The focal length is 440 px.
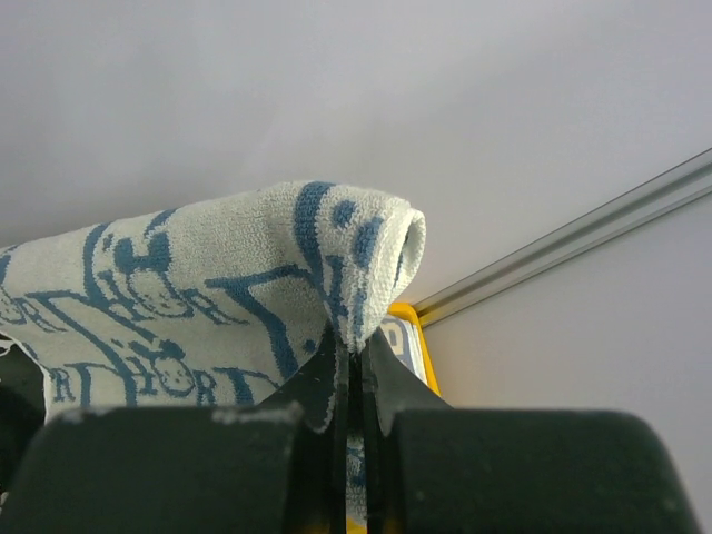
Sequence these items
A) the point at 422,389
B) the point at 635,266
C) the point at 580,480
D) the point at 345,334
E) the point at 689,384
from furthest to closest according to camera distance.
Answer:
the point at 635,266 > the point at 689,384 > the point at 345,334 > the point at 422,389 > the point at 580,480

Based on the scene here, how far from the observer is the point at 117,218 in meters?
0.269

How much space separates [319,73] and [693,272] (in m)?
0.367

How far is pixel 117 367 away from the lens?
0.605ft

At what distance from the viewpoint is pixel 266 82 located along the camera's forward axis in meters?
0.199

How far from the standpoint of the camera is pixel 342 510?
0.069 m

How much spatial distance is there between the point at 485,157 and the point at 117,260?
23.4 centimetres

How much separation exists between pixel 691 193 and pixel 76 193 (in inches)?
18.10

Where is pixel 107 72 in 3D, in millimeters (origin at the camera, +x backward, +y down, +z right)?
(-176, -81, -104)

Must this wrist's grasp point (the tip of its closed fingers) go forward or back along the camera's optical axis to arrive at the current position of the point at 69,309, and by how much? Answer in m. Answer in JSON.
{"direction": "forward", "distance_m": 0.019}

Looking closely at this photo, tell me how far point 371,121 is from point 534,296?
32.6 cm

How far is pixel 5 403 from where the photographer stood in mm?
319

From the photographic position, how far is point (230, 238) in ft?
0.439

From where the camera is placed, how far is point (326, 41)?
185 mm

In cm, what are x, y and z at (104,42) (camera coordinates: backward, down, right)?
(-16.4, -8.7, -9.8)

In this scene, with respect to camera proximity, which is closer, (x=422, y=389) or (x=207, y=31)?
(x=422, y=389)

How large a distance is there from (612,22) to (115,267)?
246 millimetres

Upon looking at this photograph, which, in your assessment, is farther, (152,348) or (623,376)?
(623,376)

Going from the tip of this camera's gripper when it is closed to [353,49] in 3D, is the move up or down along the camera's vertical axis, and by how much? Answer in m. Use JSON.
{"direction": "up", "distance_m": 0.118}

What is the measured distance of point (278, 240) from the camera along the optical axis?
5.05 inches

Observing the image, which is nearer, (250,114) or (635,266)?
(250,114)

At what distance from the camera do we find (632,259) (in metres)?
0.412

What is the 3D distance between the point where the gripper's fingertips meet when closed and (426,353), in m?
0.418

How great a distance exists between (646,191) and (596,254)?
75mm

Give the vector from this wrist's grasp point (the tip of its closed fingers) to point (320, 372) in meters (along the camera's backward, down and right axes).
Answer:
(0.053, 0.003, -0.007)

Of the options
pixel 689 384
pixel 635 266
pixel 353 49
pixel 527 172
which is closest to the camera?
pixel 353 49

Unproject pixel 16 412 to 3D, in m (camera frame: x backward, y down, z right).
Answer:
(-0.320, 0.104, -0.256)
